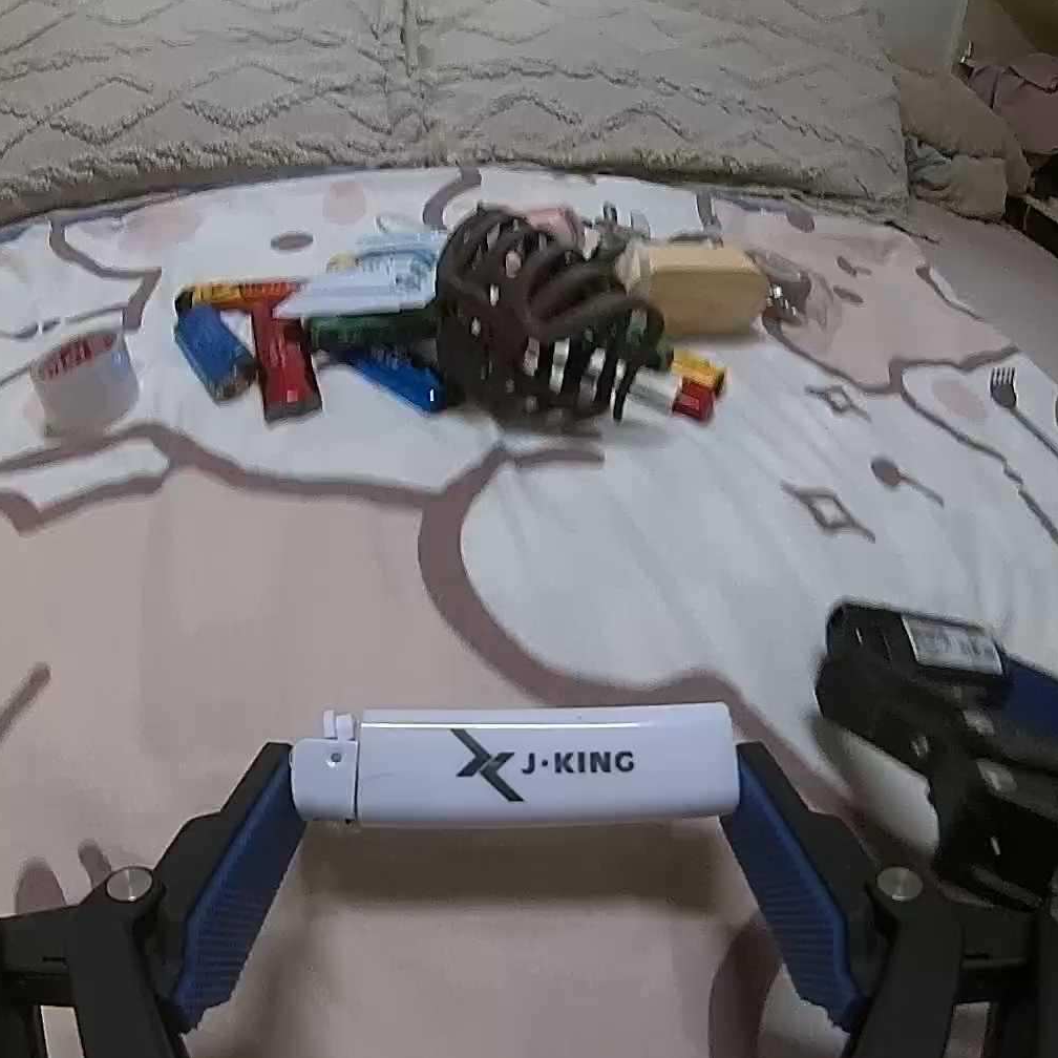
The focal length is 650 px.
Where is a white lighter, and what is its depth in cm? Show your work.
Location: (564, 765)
Opposite edges: (513, 711), (515, 823)
Size in the image = √((515 − 513)² + (823 − 711)²) = 112 px
Physical size ≈ 1.9 cm
Depth = focal length × physical size ÷ size in the image = 650 × 1.9 ÷ 112 = 11.0 cm
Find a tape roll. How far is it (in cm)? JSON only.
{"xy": [85, 382], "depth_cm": 20.0}
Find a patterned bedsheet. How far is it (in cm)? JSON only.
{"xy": [534, 1027], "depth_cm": 10.0}
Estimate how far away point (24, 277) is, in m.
0.287
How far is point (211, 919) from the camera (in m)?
0.068
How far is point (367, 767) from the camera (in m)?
0.103
